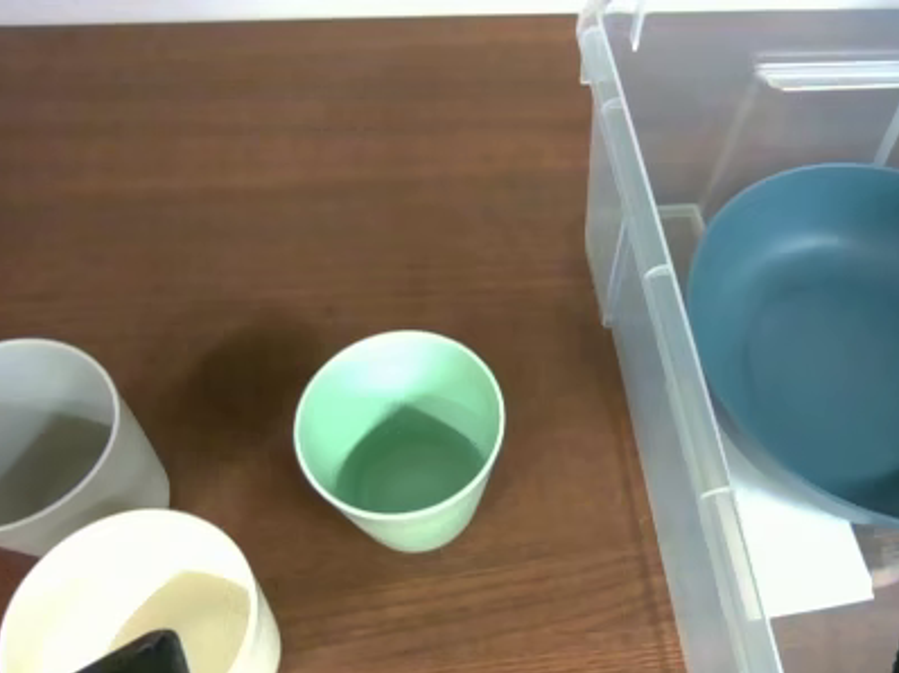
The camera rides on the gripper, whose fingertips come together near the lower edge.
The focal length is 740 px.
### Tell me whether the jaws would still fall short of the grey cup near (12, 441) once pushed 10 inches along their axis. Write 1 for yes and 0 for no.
0

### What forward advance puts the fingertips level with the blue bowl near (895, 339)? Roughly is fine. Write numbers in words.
twelve inches

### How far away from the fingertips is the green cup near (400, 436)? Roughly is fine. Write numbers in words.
ten inches

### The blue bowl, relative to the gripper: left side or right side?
right

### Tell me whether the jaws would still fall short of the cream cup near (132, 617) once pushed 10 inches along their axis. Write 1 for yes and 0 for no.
0

